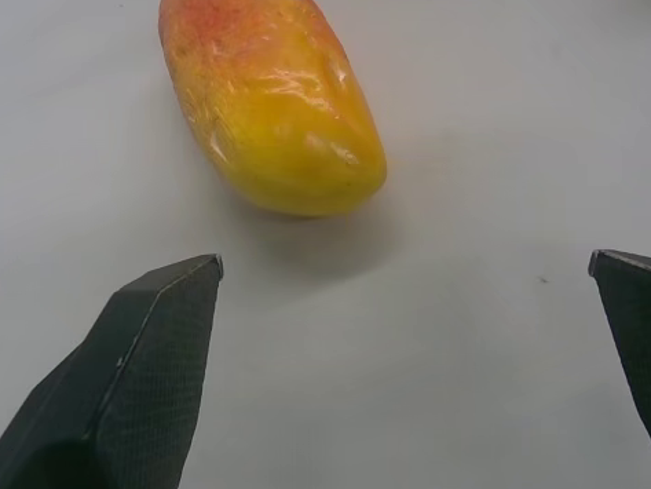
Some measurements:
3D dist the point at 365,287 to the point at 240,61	7.1 centimetres
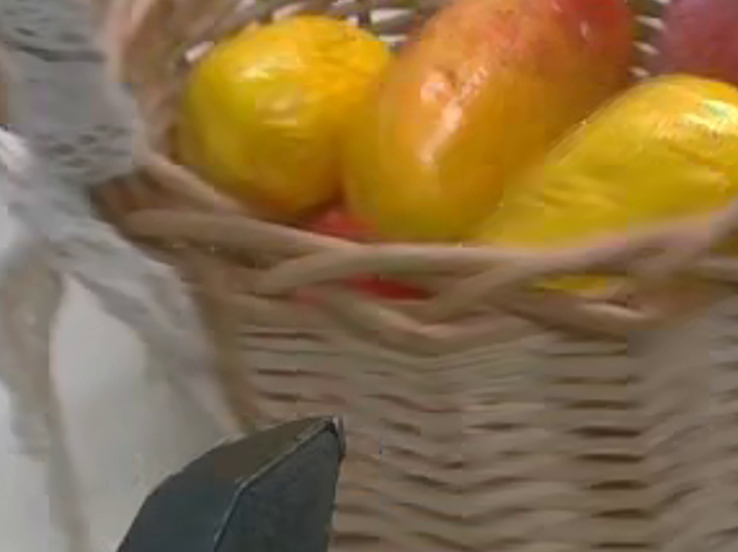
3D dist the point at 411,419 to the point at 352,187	9.0 centimetres
